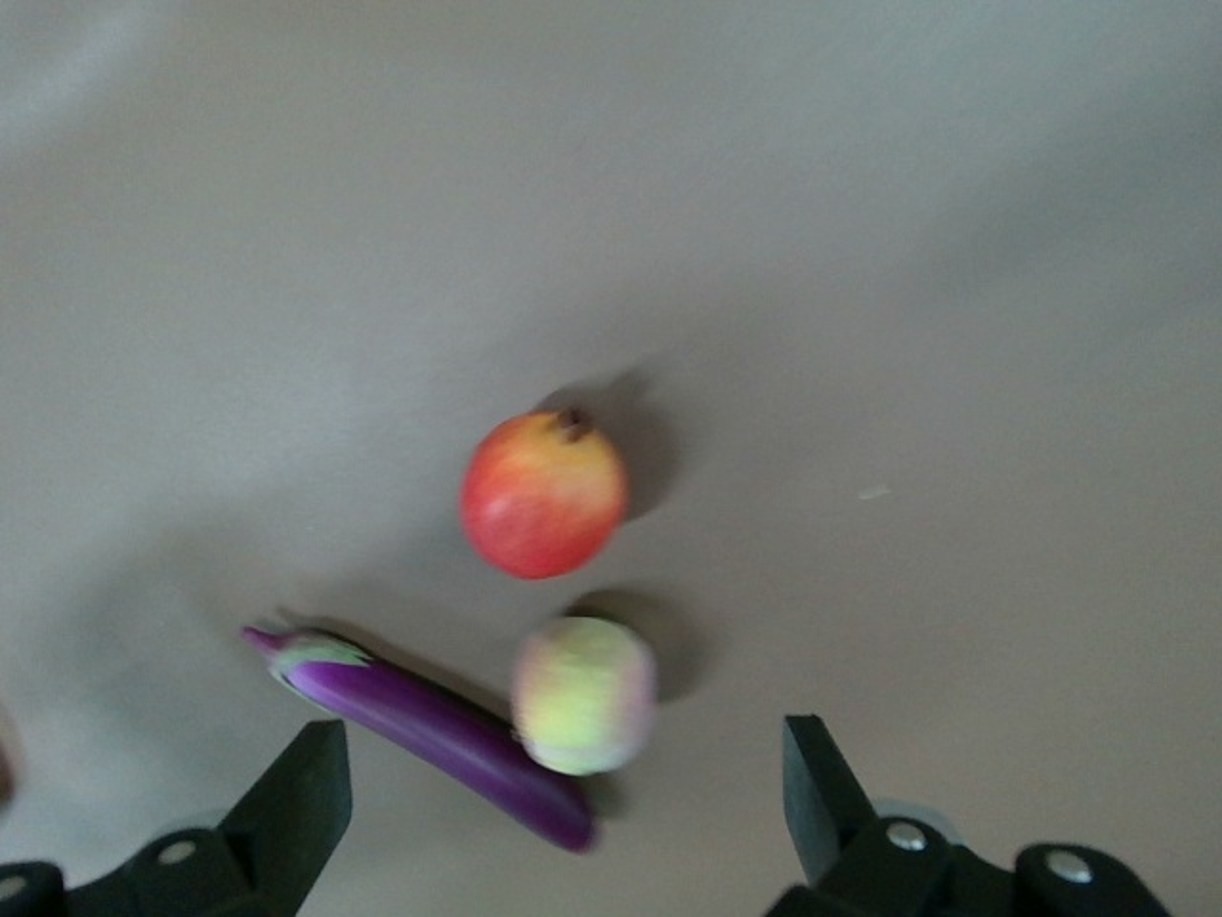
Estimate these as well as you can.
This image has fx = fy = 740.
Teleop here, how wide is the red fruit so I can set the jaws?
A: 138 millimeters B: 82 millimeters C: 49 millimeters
B: 82 millimeters
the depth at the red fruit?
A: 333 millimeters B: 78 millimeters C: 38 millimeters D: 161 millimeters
A: 333 millimeters
